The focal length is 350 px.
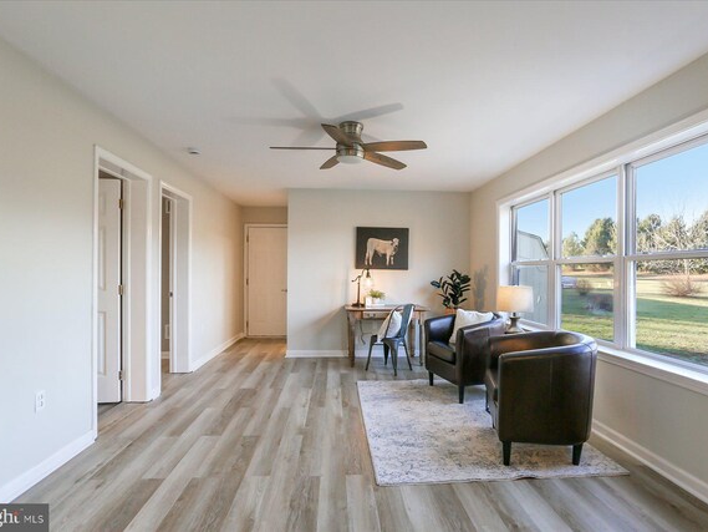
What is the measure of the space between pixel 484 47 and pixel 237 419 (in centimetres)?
318

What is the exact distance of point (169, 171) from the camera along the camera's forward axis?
12.3 feet

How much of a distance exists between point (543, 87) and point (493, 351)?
2.01 metres

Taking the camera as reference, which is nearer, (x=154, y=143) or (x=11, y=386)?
(x=11, y=386)

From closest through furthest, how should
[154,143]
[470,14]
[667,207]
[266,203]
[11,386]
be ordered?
[470,14], [11,386], [667,207], [154,143], [266,203]

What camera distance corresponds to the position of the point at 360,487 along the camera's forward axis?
2.02 m

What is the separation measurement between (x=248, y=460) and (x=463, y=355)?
2.00 m

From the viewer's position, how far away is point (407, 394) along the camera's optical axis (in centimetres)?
352

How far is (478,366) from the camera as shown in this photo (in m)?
3.29

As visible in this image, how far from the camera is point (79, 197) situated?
243cm

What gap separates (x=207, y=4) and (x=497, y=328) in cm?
328

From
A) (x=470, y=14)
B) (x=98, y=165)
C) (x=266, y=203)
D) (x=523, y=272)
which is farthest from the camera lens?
(x=266, y=203)

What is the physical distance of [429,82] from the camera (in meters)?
2.21

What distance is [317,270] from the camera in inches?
202

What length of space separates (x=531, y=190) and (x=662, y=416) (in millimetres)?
2280

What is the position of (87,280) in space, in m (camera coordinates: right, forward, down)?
(-1.90, 2.53, 0.11)

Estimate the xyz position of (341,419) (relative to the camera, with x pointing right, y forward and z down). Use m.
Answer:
(-0.10, 2.97, 1.30)

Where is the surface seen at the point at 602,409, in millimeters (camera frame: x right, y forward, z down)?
(1922, 2650, 1104)

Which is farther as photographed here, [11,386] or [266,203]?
[266,203]

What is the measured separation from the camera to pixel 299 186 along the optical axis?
492 centimetres

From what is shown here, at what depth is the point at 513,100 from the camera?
7.92 ft

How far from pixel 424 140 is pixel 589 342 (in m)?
2.08

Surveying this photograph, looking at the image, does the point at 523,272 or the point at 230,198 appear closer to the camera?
the point at 523,272
